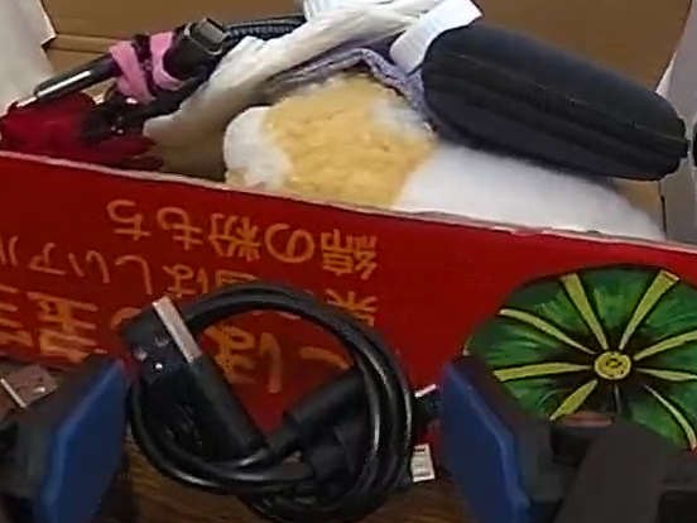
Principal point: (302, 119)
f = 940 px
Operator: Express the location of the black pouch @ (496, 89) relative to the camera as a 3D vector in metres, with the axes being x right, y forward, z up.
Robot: (0.053, 0.230, 0.016)
